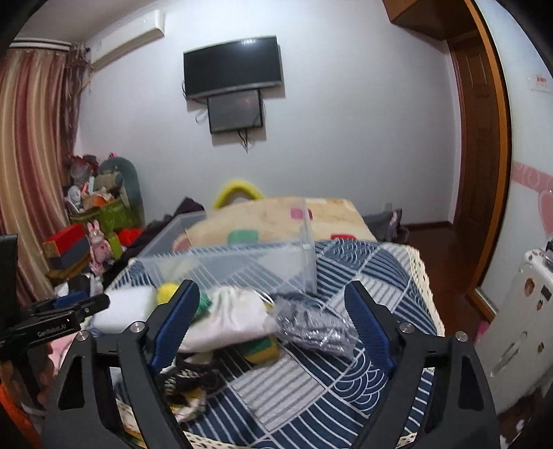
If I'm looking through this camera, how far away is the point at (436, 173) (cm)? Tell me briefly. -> The range from the camera to the point at (436, 173) is 149.0 cm.
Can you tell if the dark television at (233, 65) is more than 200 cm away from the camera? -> no
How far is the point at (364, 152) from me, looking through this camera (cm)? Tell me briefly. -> In camera coordinates, the point at (364, 152) has a depth of 147.7 cm.
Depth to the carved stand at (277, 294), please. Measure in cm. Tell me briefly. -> I can't tell, because I don't see any carved stand.
